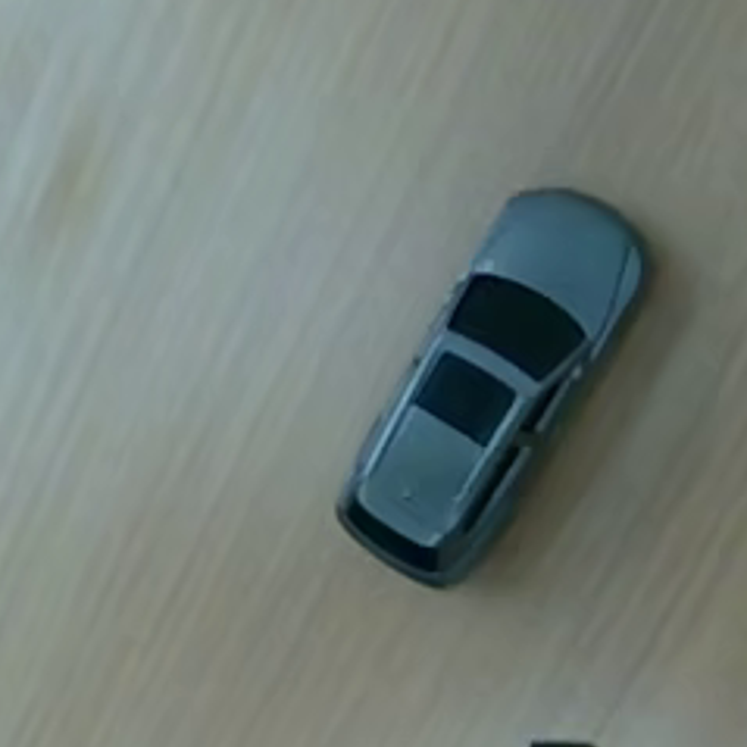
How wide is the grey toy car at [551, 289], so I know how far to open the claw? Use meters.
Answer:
around 0.024 meters
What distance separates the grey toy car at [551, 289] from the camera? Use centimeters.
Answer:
around 18.5 centimeters
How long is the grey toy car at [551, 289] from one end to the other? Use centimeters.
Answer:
around 6.5 centimeters
